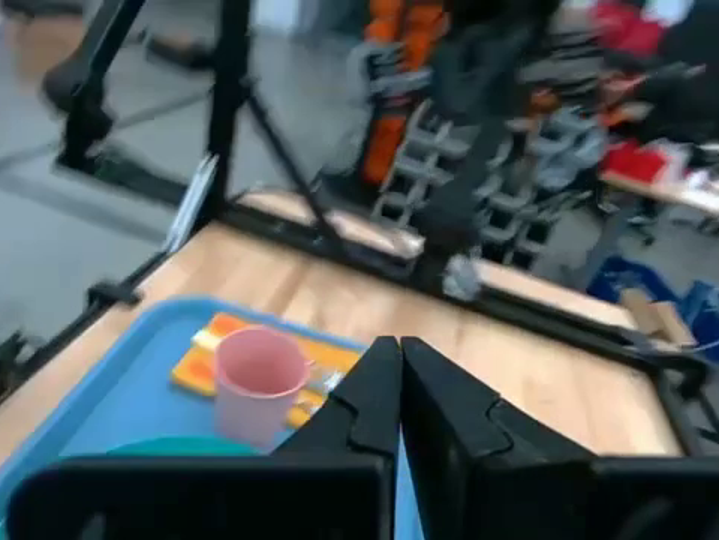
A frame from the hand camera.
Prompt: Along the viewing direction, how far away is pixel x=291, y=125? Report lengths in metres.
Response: 3.144 m

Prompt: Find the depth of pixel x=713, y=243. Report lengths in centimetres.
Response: 377.9 cm

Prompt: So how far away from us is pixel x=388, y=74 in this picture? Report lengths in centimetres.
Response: 40.9 cm

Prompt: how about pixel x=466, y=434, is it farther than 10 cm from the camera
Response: no

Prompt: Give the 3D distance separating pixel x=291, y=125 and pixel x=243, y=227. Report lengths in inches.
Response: 100.5 in

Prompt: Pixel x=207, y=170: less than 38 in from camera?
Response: yes

